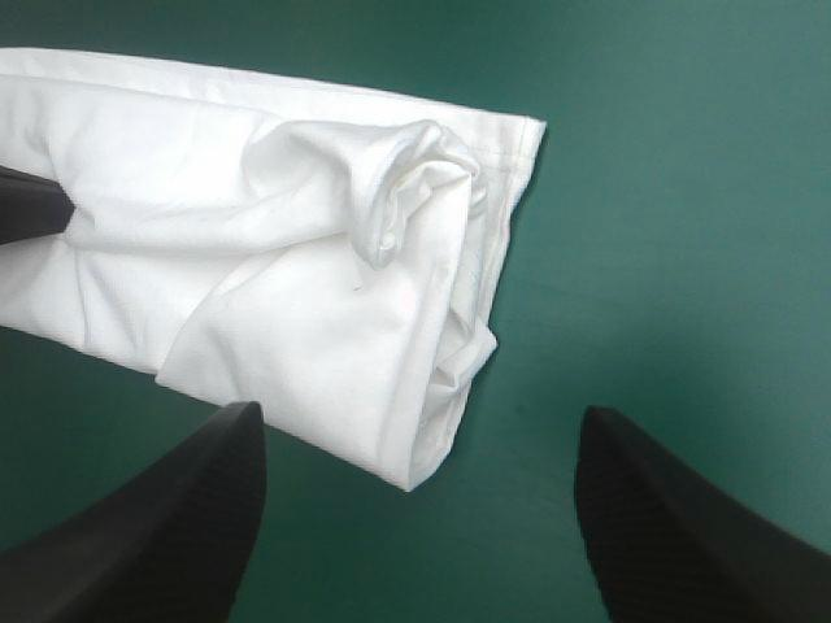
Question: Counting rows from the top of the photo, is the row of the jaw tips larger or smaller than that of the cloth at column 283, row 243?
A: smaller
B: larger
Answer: B

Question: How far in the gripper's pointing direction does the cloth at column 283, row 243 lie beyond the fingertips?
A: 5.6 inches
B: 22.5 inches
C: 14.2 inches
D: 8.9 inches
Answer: A

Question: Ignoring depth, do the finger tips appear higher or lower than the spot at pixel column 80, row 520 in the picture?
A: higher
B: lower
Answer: A

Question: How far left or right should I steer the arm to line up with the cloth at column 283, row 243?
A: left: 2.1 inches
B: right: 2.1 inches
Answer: A

